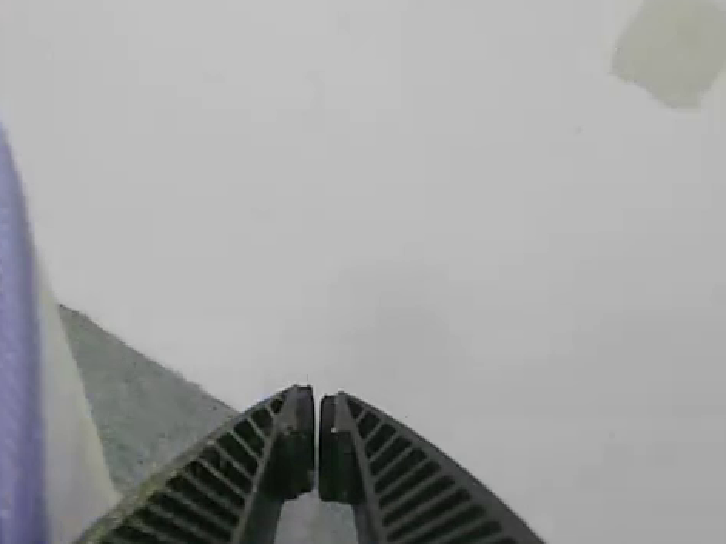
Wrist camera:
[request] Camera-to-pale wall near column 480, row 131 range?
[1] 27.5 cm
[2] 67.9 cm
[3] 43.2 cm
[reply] 3
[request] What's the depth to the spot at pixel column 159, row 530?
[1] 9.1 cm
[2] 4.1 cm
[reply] 1
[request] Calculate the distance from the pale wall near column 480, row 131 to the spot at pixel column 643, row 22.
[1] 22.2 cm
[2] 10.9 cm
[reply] 2
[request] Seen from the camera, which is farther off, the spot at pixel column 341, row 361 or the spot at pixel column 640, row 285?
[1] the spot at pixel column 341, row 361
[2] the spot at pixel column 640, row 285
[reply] 1
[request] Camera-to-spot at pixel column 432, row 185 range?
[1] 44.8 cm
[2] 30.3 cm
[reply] 1
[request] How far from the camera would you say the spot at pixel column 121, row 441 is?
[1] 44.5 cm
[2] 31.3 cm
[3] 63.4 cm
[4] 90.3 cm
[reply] 1
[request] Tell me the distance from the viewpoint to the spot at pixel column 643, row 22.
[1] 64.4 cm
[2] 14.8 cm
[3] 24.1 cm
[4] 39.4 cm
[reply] 4
